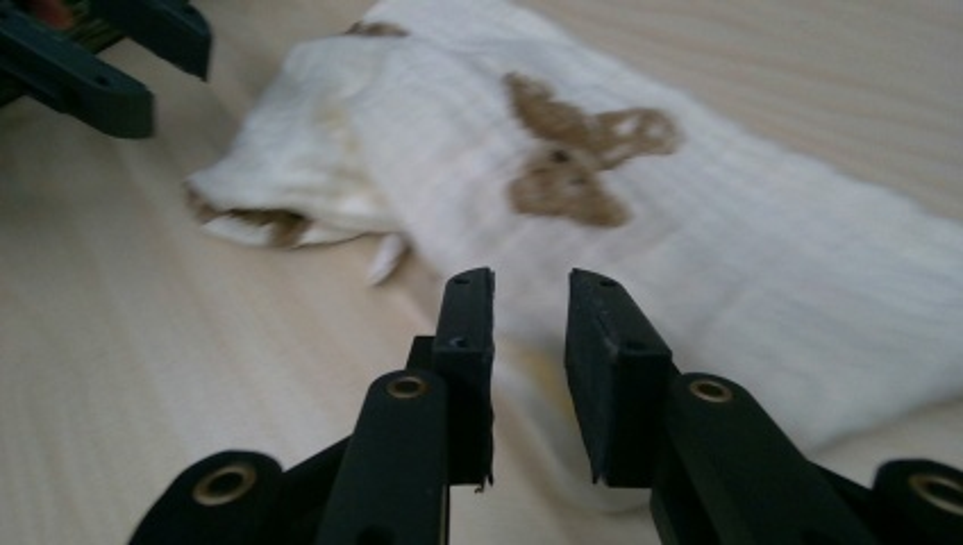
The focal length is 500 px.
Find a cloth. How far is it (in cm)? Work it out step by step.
Position in the image: (450, 130)
Opposite edges: (266, 95), (900, 412)
Apparent size = √((900 − 266)² + (412 − 95)²) = 709 px
Real size ≈ 25.8 cm
Distance from the camera = focal length × real size ÷ apparent size = 500 × 25.8 ÷ 709 = 18.2 cm
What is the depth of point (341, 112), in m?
0.200
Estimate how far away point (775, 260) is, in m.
0.155
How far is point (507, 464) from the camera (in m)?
0.138
